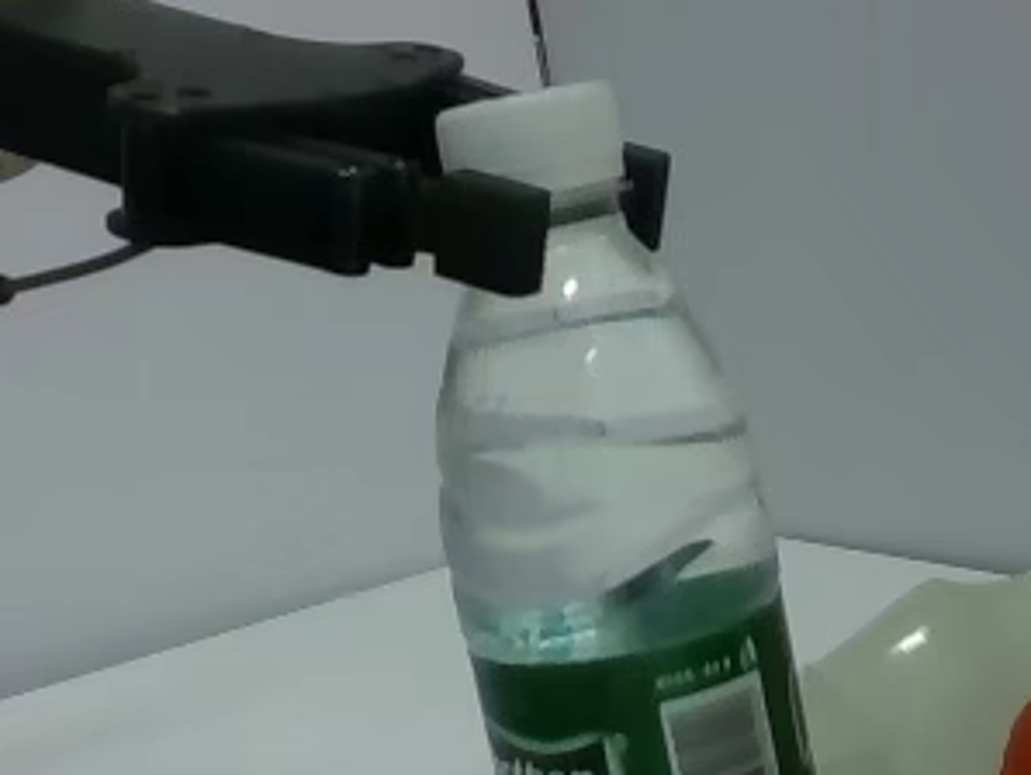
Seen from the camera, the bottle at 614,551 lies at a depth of 37.5cm.
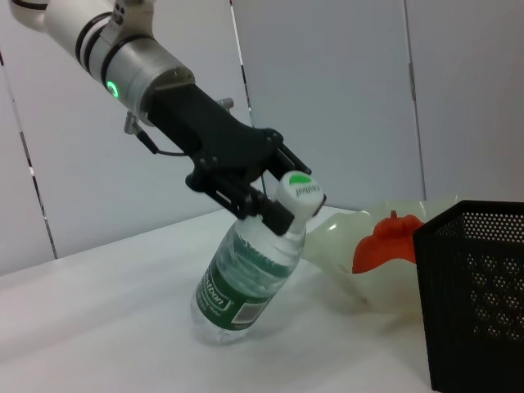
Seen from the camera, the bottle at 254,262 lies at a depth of 36.9cm.
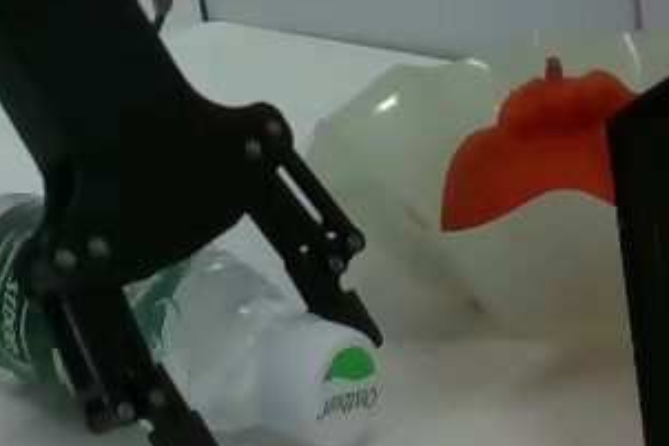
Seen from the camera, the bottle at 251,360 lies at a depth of 37.9cm.
